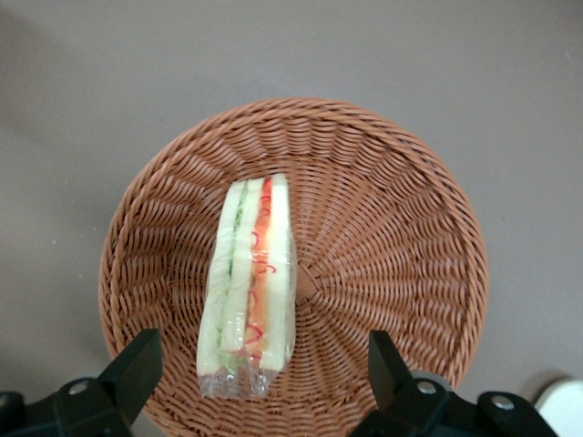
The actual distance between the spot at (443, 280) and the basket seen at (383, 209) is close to 7.7cm.
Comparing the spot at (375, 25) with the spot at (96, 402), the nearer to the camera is the spot at (96, 402).
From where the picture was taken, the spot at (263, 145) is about 28.0cm away.
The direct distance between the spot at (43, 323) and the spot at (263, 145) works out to 24.7cm.
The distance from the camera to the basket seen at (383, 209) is 30.4cm.
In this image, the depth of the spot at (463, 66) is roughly 31.2cm.
